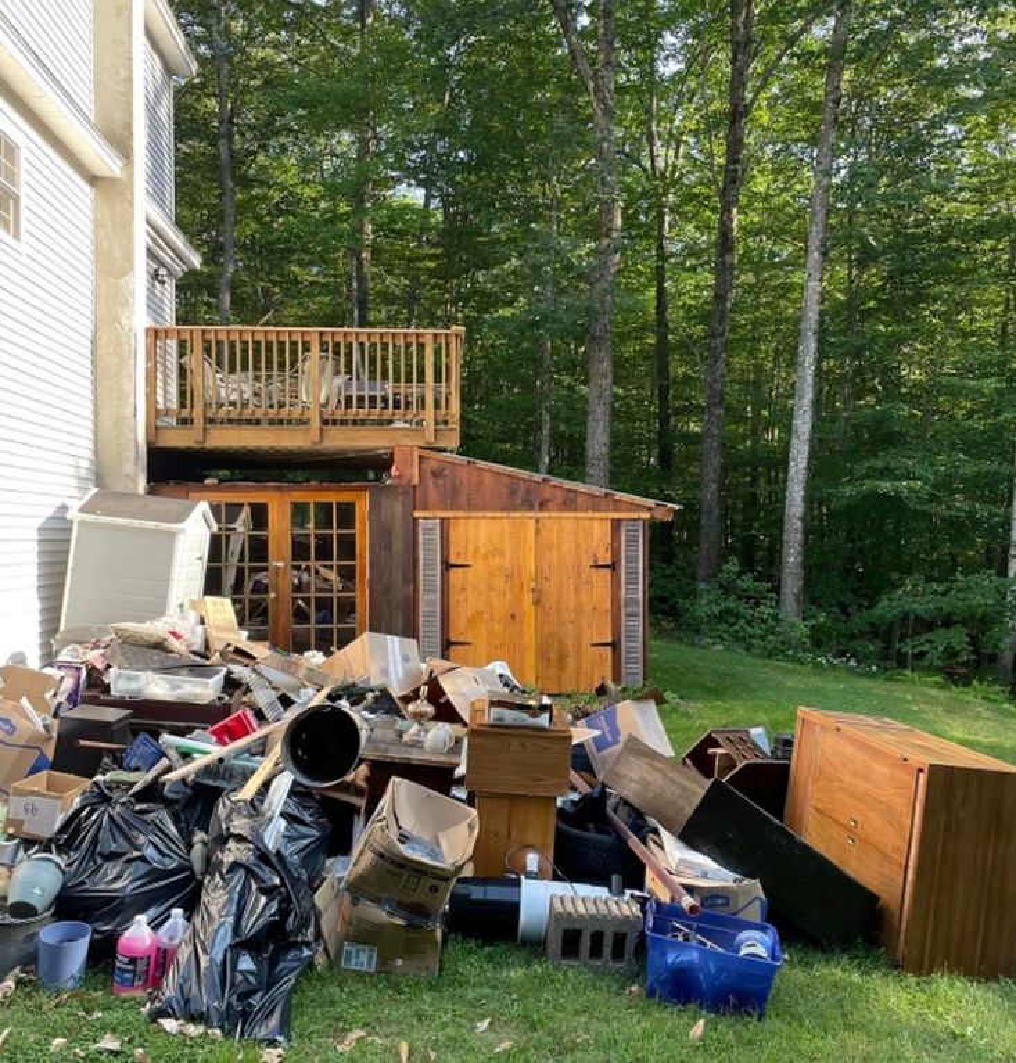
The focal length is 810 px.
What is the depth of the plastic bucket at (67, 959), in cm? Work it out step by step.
Edges: (64, 920), (64, 989)
Physical size ≈ 25.5 cm
Size in the image = 989 - 920 = 69 px
Depth = focal length × physical size / size in the image = 810 × 25.5 / 69 = 299.3 cm
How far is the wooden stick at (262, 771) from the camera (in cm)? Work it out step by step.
Edges: (280, 743), (237, 799)
Physical size ≈ 32.8 cm
Size in the image = √((280 - 237)² + (799 - 743)²) = 71 px
Depth = focal length × physical size / size in the image = 810 × 32.8 / 71 = 374.2 cm
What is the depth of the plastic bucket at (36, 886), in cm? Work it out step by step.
Edges: (36, 853), (36, 917)
Physical size ≈ 25.0 cm
Size in the image = 917 - 853 = 64 px
Depth = focal length × physical size / size in the image = 810 × 25.0 / 64 = 316.4 cm
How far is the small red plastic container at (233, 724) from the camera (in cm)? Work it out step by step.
Edges: (214, 741), (254, 716)
Physical size ≈ 27.3 cm
Size in the image = √((254 - 214)² + (741 - 716)²) = 47 px
Depth = focal length × physical size / size in the image = 810 × 27.3 / 47 = 470.5 cm
